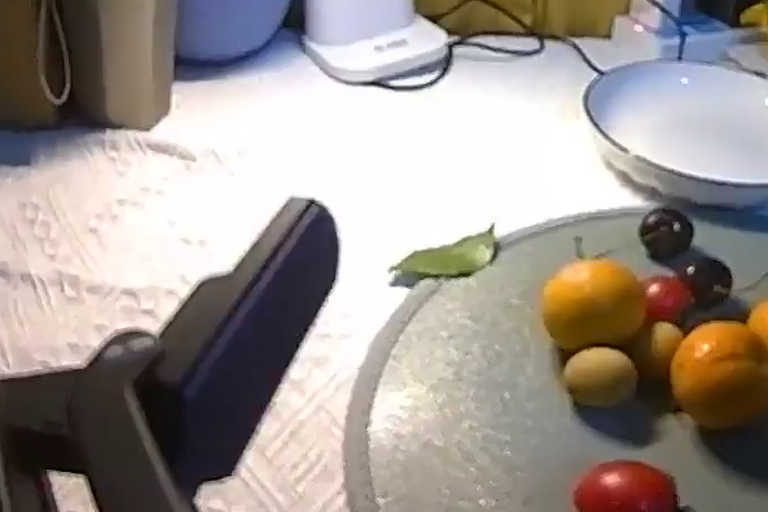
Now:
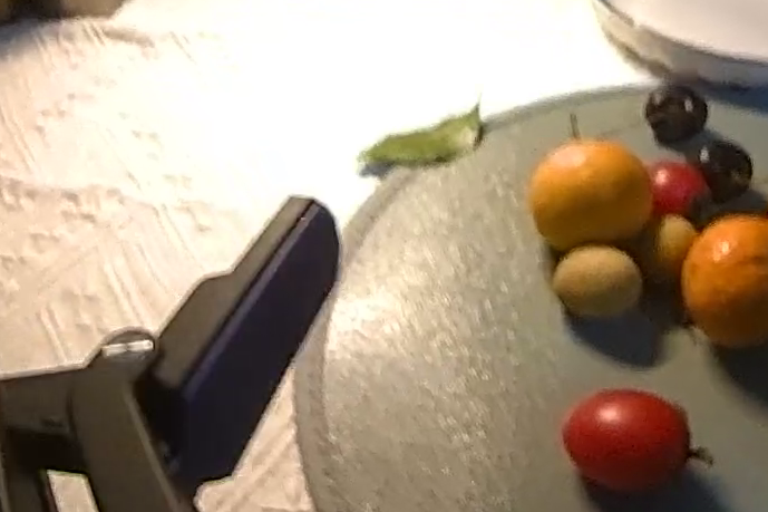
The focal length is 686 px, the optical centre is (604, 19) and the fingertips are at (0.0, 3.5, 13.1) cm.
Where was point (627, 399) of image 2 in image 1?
[625, 467]
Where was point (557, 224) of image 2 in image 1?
[565, 329]
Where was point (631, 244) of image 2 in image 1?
[627, 345]
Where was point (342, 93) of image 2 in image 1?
[371, 210]
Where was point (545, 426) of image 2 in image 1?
[558, 492]
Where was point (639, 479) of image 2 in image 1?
out of view
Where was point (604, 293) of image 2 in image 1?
[606, 386]
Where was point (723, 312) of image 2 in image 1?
[705, 399]
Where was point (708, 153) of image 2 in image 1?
[694, 268]
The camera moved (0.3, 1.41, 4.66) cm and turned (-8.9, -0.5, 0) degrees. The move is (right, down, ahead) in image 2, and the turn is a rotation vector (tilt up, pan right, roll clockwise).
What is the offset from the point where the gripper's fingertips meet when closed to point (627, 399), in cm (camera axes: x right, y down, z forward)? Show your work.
Match in image 1: (625, 467)
Lens distortion: too large to triangulate
Depth by eye ≈ 15.8 cm
Right of the camera ≈ 0.6 cm
Down from the camera ≈ 9.8 cm
From the fingertips = (right, down, depth) - fingertips = (0.6, 9.8, 15.8) - (0.0, 3.5, 13.1) = (0.6, 6.3, 2.7) cm
Between the fingers? no
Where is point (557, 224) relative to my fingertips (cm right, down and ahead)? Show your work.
Match in image 1: (565, 329)
Lens distortion: too large to triangulate
Depth by eye ≈ 22.2 cm
Right of the camera ≈ -1.6 cm
Down from the camera ≈ 6.9 cm
From the fingertips = (right, down, depth) - fingertips = (-1.6, 6.9, 22.2) - (0.0, 3.5, 13.1) = (-1.6, 3.4, 9.1) cm
Between the fingers? no
